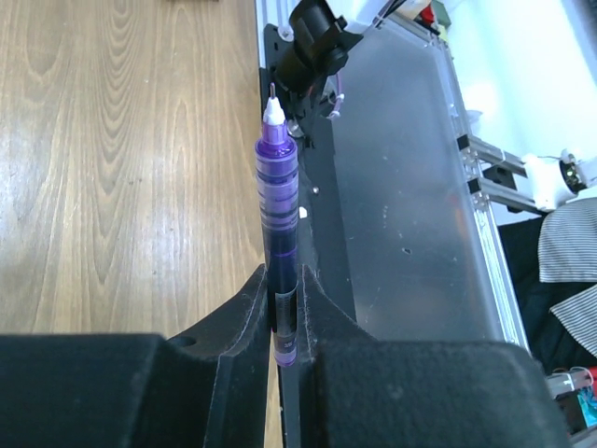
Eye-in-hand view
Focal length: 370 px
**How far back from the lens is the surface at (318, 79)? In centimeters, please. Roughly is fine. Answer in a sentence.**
The camera is separated from the surface at (318, 79) by 51 cm.

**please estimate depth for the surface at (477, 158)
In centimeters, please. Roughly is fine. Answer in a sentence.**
Seen from the camera, the surface at (477, 158) lies at a depth of 84 cm.

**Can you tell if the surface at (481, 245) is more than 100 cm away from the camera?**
No.

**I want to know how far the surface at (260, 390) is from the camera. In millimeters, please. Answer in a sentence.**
In camera coordinates, the surface at (260, 390) has a depth of 101 mm.

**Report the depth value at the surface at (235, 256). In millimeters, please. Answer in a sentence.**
Looking through the camera, the surface at (235, 256) is about 427 mm away.

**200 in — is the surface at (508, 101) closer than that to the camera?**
Yes.

